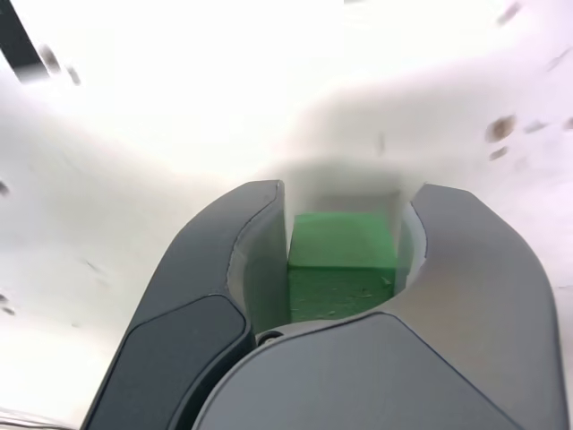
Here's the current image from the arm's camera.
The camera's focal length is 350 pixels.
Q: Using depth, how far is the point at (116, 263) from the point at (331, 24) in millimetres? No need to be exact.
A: Estimated: 221 mm.
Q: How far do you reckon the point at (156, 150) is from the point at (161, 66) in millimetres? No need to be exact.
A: That's roughly 49 mm.
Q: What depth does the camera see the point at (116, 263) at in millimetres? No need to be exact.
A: Roughly 266 mm from the viewpoint.
